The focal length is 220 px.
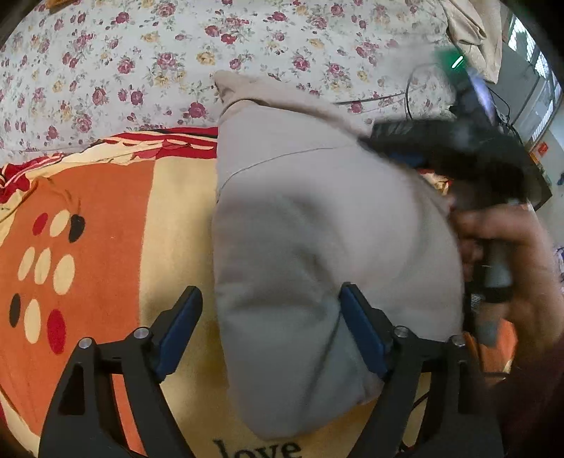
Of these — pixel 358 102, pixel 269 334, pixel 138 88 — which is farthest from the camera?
pixel 358 102

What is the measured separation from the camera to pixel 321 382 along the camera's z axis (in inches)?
3.16

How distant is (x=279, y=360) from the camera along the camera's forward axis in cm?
8.3

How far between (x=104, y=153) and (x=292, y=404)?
335mm

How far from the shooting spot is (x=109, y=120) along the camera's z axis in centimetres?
21.6

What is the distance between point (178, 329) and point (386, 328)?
0.283 feet

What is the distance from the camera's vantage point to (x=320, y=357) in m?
0.085

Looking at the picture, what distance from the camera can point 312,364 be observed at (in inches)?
3.25

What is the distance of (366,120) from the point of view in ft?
1.072

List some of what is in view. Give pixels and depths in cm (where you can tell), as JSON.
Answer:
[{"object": "floral sheet", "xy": [140, 63]}, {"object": "grey garment", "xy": [317, 229], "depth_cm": 11.7}]

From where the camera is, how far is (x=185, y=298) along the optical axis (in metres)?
0.096

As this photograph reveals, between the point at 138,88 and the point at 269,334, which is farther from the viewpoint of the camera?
the point at 138,88

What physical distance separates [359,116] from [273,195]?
0.304m

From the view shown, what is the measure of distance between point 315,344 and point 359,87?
0.381 meters

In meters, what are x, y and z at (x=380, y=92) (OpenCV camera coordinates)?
(0.199, -0.252, 0.301)

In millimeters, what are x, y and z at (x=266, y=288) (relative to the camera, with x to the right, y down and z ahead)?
(-3, 27, 98)

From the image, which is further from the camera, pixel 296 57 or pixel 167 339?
pixel 296 57

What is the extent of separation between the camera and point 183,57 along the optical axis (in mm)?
209
